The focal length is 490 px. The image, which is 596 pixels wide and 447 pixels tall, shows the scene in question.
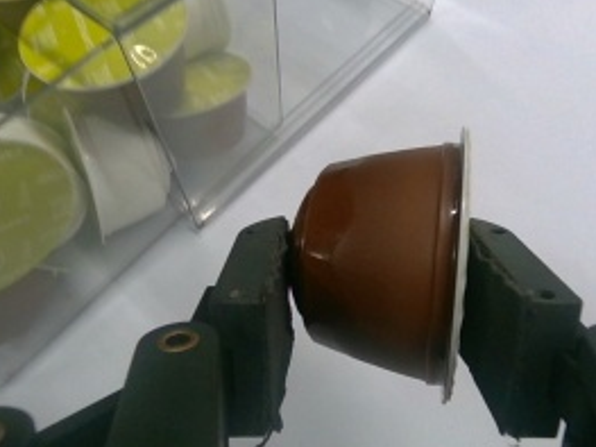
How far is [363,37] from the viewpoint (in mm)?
255

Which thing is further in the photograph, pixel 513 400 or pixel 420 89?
pixel 420 89

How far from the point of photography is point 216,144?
201 mm

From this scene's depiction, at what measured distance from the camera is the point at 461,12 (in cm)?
28.8

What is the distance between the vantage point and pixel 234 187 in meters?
0.231

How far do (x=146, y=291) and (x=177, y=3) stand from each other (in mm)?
119

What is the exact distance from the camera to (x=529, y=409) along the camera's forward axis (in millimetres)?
71

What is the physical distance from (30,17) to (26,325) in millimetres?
105

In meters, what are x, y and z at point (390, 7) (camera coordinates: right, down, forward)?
(0.050, -0.114, 0.259)

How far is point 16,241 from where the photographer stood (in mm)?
150

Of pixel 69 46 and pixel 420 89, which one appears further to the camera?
pixel 420 89

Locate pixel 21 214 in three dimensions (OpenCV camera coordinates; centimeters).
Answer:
(-7.9, -0.3, 14.6)

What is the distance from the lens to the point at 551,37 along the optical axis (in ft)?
0.913

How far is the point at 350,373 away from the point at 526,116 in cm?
16.2

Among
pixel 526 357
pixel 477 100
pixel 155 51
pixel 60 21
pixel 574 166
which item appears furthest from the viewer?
pixel 477 100

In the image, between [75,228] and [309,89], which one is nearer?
[75,228]

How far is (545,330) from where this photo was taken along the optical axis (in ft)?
0.219

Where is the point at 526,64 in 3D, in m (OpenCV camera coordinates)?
(0.128, -0.089, 0.268)

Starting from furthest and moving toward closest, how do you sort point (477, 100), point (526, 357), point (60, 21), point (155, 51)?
point (477, 100), point (60, 21), point (155, 51), point (526, 357)

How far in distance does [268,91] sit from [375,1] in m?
0.091

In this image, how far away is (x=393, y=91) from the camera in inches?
10.23

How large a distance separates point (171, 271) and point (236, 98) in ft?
0.257
